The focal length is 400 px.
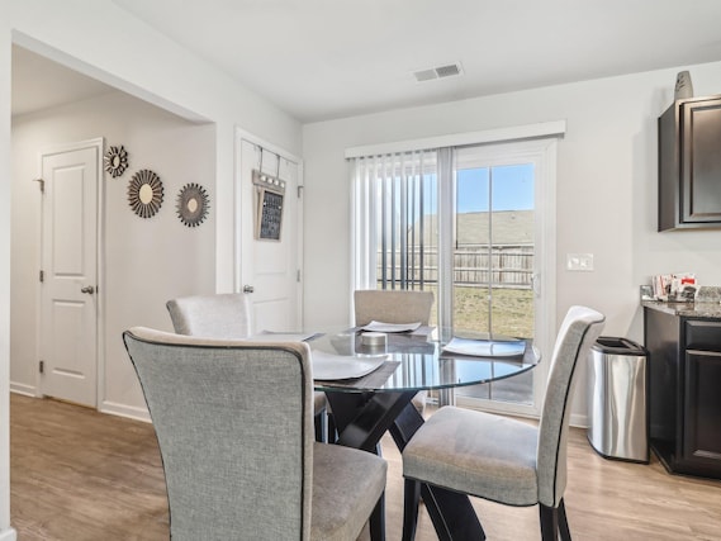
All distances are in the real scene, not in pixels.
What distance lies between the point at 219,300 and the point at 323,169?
1.94 meters

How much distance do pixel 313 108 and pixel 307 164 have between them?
20.9 inches

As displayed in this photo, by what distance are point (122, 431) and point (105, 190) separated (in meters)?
1.83

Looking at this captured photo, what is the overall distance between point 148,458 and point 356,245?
2.13 metres

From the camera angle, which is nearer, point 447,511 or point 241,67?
point 447,511

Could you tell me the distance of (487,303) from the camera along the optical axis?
3124 millimetres

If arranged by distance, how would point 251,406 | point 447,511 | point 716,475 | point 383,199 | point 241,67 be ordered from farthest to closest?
point 383,199, point 241,67, point 716,475, point 447,511, point 251,406

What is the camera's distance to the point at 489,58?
2.54m

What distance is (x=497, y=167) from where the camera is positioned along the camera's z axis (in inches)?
122

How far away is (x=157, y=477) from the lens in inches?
87.5

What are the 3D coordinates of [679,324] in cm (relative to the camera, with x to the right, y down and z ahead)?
(176, 30, 212)

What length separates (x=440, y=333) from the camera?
213cm

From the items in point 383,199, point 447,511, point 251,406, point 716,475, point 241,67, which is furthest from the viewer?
point 383,199

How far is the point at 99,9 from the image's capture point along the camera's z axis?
6.62 ft

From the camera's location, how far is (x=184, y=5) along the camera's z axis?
2089 millimetres

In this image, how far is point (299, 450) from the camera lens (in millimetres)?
863

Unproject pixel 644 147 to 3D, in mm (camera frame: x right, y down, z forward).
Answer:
(1969, -852, 2681)

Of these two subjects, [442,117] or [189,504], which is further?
[442,117]

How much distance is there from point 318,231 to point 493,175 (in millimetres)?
1615

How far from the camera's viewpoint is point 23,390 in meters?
3.68

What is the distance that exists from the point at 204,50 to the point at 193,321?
175 centimetres

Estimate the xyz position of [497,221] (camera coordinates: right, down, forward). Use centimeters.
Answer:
(108, -39, 310)

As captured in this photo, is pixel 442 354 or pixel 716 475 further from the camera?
pixel 716 475
